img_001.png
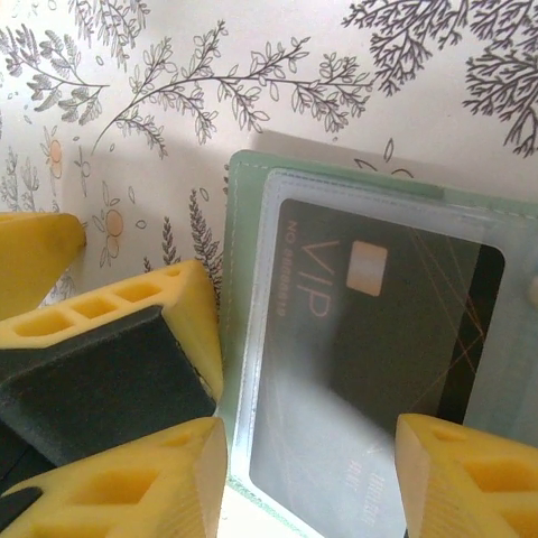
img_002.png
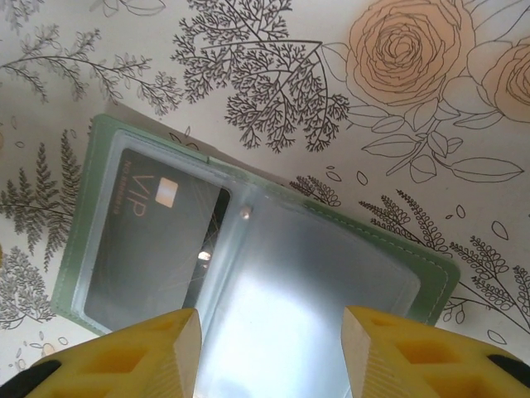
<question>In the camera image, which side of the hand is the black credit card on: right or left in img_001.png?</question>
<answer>Right.</answer>
